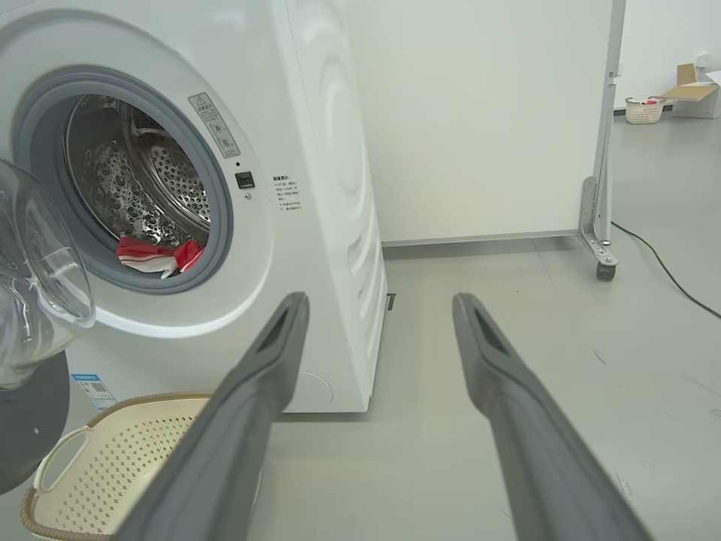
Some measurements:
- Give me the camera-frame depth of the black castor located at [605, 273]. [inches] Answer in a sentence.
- The picture puts the black castor located at [605, 273] at a depth of 34.8 inches.
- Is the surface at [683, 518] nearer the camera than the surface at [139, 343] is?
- Yes
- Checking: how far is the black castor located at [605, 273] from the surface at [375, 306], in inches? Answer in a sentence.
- Between the black castor located at [605, 273] and the surface at [375, 306], the distance is 22.7 inches.
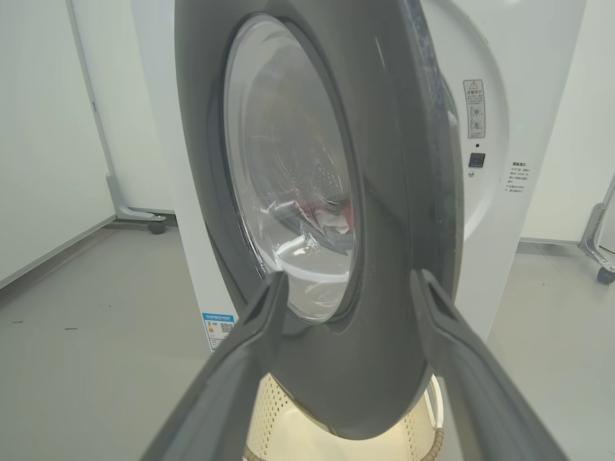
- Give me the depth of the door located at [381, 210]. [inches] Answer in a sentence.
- The picture puts the door located at [381, 210] at a depth of 5.1 inches.
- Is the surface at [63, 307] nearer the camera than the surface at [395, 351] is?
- No
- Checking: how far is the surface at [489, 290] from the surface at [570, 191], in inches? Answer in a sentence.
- Between the surface at [489, 290] and the surface at [570, 191], the distance is 28.4 inches.
